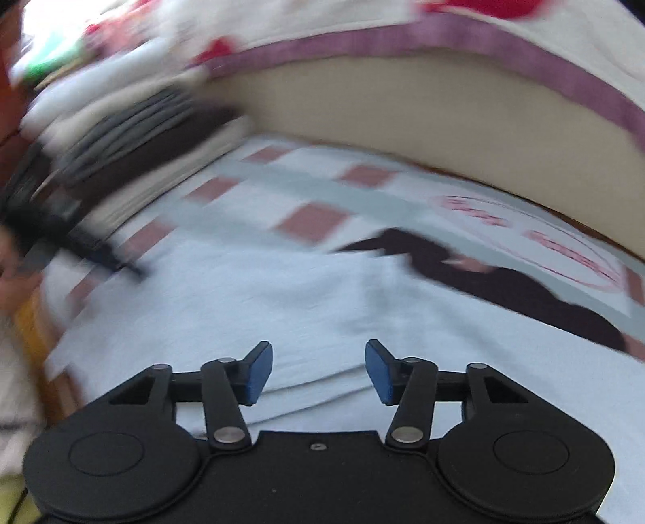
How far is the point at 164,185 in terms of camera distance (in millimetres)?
480

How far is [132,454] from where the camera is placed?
41 millimetres

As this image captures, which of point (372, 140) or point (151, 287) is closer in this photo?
point (151, 287)

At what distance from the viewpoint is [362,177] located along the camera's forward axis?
1.327ft

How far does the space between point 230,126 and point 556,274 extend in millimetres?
599

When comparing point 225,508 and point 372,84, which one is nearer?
point 225,508

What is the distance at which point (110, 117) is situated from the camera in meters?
0.351

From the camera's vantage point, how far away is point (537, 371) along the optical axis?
179 mm

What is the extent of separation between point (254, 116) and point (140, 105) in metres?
0.241

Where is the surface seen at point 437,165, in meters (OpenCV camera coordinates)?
(0.171, -0.146, 0.412)

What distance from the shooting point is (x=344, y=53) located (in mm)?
369

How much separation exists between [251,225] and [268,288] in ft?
0.360

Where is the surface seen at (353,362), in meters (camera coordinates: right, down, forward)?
(0.023, 0.072, 0.208)

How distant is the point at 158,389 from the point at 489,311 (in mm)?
242

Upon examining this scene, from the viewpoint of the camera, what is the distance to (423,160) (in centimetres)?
42.2

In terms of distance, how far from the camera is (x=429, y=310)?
23.3cm

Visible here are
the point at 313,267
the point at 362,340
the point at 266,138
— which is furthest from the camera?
the point at 266,138

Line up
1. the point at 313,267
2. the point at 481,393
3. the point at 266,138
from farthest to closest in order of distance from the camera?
1. the point at 266,138
2. the point at 313,267
3. the point at 481,393

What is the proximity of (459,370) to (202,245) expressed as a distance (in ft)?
0.980

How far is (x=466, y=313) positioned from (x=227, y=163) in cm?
45.6

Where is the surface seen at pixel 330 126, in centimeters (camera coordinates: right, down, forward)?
(1.4, -23.3, 48.3)

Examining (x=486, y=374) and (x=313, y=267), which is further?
(x=313, y=267)

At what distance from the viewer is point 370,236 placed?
0.311 metres
